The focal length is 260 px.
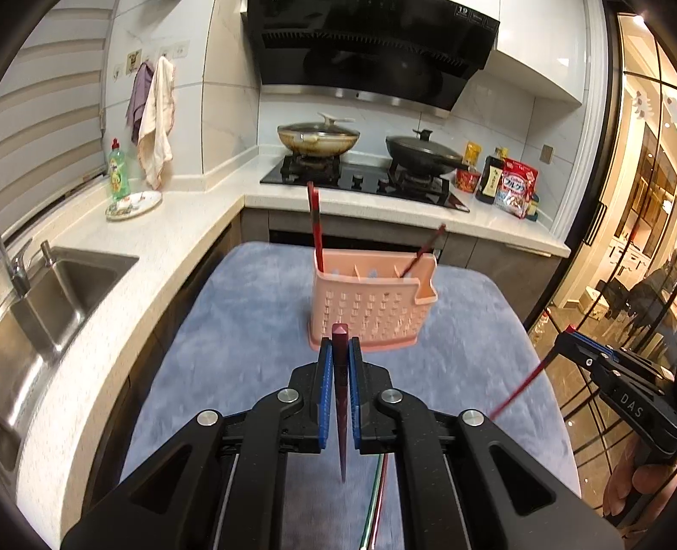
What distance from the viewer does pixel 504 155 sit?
965 mm

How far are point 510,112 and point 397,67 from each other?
2.329ft

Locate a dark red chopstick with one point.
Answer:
[340, 405]

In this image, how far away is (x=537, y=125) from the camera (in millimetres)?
951

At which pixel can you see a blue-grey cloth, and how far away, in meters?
(254,323), 0.426 meters

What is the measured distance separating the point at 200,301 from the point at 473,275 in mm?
657

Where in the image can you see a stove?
[365,178]

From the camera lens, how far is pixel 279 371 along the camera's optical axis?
0.361 meters

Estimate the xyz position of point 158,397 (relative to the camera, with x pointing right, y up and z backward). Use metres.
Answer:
(-0.256, -0.174, -0.278)

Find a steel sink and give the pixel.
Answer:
(61, 298)

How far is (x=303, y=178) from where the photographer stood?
35.36 inches

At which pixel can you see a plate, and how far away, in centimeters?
(134, 206), 60.5 centimeters

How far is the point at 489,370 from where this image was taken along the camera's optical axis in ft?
1.307

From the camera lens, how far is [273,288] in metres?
0.507

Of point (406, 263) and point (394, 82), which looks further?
point (394, 82)

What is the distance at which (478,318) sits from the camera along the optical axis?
0.508 m

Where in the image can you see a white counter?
(177, 229)

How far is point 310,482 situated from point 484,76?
1.626 meters

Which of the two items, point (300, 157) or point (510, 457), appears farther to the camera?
point (300, 157)

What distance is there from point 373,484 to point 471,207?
100.9 cm

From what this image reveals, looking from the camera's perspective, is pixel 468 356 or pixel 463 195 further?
pixel 463 195

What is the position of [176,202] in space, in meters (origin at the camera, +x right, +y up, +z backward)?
(-0.485, 0.217, -0.661)

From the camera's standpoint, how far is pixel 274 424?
0.066m
